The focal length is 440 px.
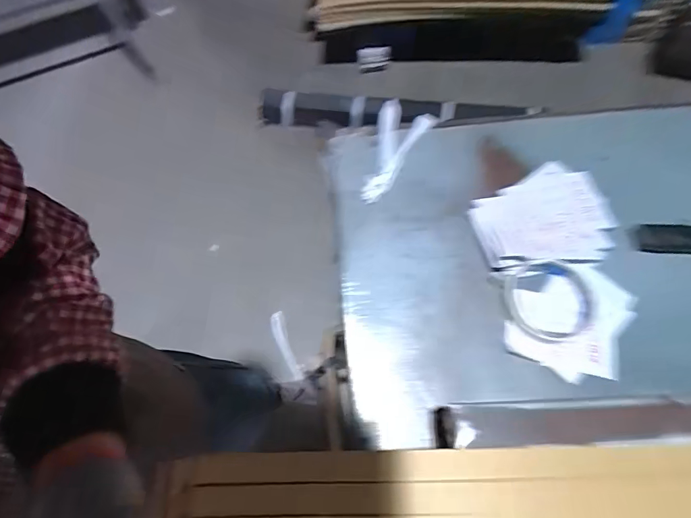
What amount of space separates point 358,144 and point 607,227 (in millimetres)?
308

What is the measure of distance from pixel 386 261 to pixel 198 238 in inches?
58.28

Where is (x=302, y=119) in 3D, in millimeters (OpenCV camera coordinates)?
(-167, -544, 1726)

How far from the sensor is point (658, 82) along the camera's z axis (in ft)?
1.981

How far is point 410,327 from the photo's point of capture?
0.460m

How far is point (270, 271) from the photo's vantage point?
1.750 metres

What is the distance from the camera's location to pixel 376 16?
1.753 m

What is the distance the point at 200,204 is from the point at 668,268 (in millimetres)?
1675

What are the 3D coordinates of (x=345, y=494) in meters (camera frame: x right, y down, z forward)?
(0.000, 0.169, 0.316)

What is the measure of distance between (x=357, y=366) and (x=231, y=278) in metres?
1.431

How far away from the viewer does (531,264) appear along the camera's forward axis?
0.470 metres

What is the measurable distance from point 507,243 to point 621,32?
1.782 metres

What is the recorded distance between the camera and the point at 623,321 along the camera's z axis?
0.451 meters

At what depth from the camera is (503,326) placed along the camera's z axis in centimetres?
45.2

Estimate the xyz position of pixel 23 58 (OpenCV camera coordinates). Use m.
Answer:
(-1.388, -0.867, 1.909)

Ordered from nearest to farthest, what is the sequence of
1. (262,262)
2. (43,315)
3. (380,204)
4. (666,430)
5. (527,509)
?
(43,315) < (527,509) < (666,430) < (380,204) < (262,262)

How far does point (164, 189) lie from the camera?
6.133ft

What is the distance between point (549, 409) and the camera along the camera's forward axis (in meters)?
0.348

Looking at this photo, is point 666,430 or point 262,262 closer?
point 666,430

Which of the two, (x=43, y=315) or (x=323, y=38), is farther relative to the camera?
(x=323, y=38)

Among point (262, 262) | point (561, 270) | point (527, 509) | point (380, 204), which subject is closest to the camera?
point (527, 509)

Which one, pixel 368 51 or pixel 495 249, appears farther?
pixel 368 51

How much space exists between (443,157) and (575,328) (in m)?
0.246
